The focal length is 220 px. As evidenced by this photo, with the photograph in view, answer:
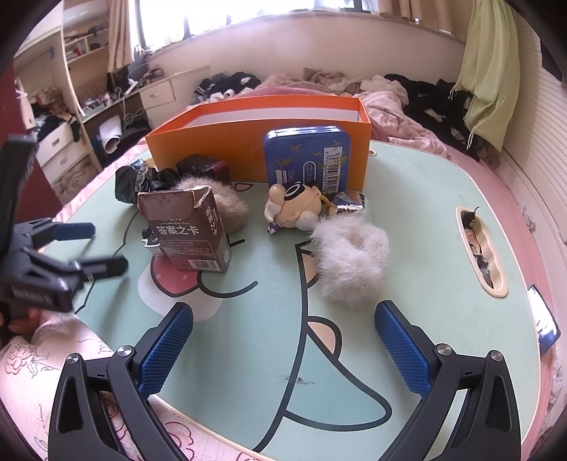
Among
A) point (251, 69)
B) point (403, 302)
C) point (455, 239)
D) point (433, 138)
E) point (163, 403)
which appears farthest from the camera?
point (251, 69)

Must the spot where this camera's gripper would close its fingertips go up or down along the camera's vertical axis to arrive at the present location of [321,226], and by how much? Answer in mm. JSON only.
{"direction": "up", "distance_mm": 45}

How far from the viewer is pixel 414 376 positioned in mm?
60

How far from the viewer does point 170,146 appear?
19.1 cm

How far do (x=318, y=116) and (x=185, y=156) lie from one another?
168mm

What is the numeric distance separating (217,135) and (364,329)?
185 millimetres

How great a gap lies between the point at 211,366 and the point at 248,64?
1.632 meters

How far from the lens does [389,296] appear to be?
11.9cm

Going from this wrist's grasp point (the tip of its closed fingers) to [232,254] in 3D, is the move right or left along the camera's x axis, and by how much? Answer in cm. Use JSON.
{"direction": "left", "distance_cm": 3.8}

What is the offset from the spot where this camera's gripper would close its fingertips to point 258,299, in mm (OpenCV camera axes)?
(-16, -2, -2)

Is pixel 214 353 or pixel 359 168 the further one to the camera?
pixel 359 168

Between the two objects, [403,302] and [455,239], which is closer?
[403,302]

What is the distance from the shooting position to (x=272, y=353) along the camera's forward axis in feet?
0.339

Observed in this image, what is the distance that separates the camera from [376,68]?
884 millimetres

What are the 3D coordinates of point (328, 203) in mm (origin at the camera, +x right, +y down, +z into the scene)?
(32, -27, 153)

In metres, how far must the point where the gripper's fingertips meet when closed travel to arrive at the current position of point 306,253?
0.036

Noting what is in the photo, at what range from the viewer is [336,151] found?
0.146m

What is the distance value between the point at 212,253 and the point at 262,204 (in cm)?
7.6

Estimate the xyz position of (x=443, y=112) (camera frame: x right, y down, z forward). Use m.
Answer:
(0.815, -0.656, 0.755)

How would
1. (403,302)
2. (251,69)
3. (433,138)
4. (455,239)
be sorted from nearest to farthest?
(403,302)
(455,239)
(433,138)
(251,69)

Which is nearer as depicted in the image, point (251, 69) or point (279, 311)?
point (279, 311)

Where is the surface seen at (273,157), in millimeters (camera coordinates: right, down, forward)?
(-8, -60, 151)

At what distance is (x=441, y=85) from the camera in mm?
711

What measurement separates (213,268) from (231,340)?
0.050m

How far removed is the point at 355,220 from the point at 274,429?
0.122 meters

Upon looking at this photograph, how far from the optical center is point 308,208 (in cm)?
14.0

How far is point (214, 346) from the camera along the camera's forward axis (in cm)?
10.7
